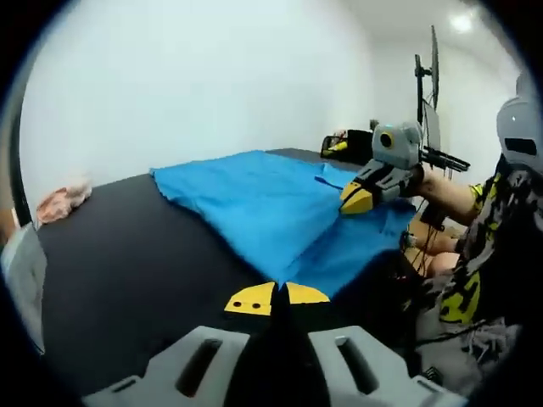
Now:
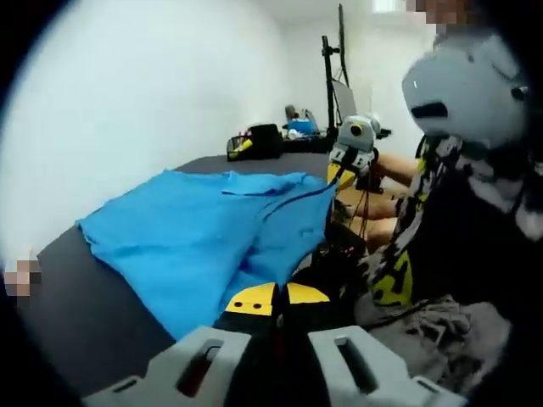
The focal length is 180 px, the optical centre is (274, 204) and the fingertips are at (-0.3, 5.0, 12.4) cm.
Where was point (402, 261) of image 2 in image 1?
[472, 282]
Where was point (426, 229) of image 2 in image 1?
[496, 254]
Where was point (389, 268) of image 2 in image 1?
[459, 287]
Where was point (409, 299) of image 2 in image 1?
[471, 318]
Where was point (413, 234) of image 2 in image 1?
[484, 261]
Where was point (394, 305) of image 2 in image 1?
[455, 322]
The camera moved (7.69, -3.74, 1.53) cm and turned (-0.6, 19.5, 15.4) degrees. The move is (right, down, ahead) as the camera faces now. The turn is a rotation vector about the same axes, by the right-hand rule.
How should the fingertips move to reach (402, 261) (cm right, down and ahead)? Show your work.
Match in image 1: (472, 282)
Lens distortion: too large to triangulate
Estimated depth ~ 18.3 cm
Right of the camera ~ 16.8 cm
Down from the camera ~ 7.5 cm
From the fingertips = (right, down, depth) - fingertips = (16.8, 7.5, 18.3) - (-0.3, 5.0, 12.4) = (17.1, 2.5, 5.9) cm
Between the fingers? no
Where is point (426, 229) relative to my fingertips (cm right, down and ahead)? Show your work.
Match in image 1: (496, 254)
Lens distortion: too large to triangulate
Estimated depth ~ 16.3 cm
Right of the camera ~ 18.9 cm
Down from the camera ~ 3.1 cm
From the fingertips = (right, down, depth) - fingertips = (18.9, 3.1, 16.3) - (-0.3, 5.0, 12.4) = (19.2, -1.9, 3.9) cm
Between the fingers? no
